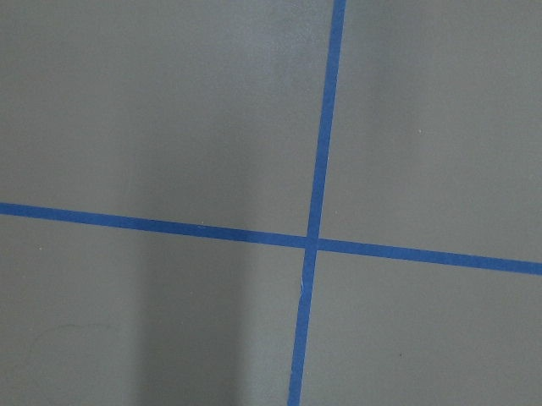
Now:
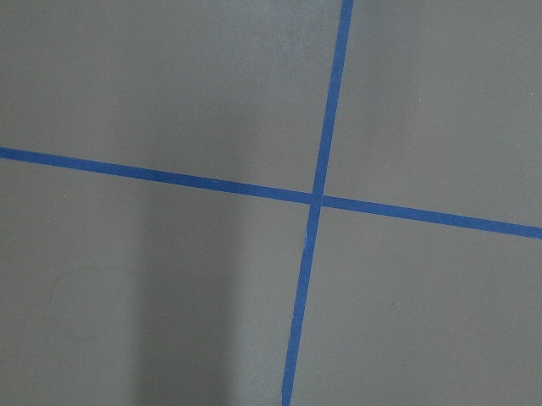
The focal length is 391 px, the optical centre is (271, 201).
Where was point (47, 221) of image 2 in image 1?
[25, 276]
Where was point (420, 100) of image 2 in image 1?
[420, 130]
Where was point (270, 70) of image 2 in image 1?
[256, 106]
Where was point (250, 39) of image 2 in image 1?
[233, 73]
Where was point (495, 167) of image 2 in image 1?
[507, 201]
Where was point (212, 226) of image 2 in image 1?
[199, 276]
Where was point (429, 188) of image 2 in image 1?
[435, 226]
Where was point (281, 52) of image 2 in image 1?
[267, 85]
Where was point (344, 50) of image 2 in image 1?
[334, 80]
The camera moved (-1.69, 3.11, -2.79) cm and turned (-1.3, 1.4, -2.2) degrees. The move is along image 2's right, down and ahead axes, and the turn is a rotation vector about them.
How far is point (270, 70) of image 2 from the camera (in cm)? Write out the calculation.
Same point in image 1: (256, 106)
Lens distortion: small
Corrected for the turn = (256, 106) rotated by (1.3, -1.4, 2.2) degrees = (250, 96)
Disparity in y = 96 − 70 = 26 px
Pixels from centre = 96 − 201 = -105 px
Depth = (focal length × move down − pixels from centre × move ahead) / disparity = (391 × 3.11 − (-105) × (-2.79)) / 26 = (1216.01 − 292.95) / 26 = 923.06 / 26 = 35.5 cm
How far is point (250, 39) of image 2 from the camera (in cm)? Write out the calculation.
Same point in image 1: (233, 73)
Lens distortion: small
Corrected for the turn = (233, 73) rotated by (1.3, -1.4, 2.2) degrees = (228, 61)
Disparity in x = 228 − 250 = -22 px
Pixels from centre = 228 − 271 = -43 px
Depth = (focal length × move right − pixels from centre × move ahead) / disparity = (391 × (-1.69) − (-43) × (-2.79)) / (-22) = (-660.79 − 119.97) / (-22) = -780.76 / (-22) = 35.5 cm
